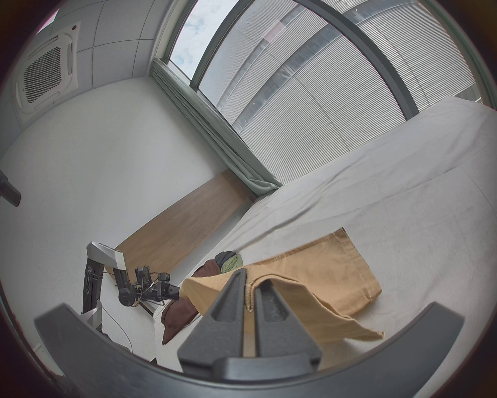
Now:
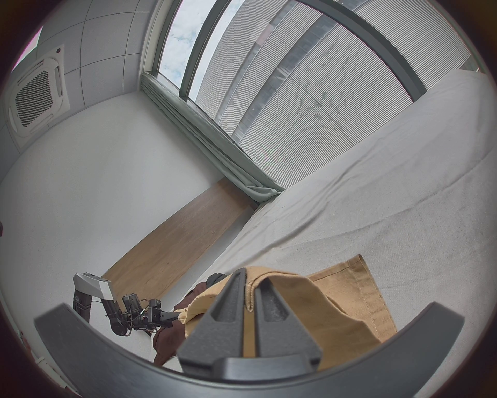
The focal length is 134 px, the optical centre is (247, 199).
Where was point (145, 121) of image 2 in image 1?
[154, 108]
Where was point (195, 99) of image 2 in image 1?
[204, 90]
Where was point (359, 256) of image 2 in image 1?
[342, 228]
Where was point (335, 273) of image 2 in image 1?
[326, 239]
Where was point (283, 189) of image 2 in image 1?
[281, 184]
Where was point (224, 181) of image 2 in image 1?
[228, 173]
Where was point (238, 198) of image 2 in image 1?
[238, 189]
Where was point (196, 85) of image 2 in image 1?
[207, 77]
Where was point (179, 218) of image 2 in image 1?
[185, 204]
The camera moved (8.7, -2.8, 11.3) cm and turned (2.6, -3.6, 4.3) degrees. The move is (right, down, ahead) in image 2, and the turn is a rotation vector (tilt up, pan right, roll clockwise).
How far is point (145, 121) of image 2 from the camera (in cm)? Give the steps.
In image 1: (154, 108)
Lens distortion: too large to triangulate
Depth: about 118.3 cm
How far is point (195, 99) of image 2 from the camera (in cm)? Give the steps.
In image 1: (204, 90)
Lens distortion: too large to triangulate
Depth: about 128.0 cm
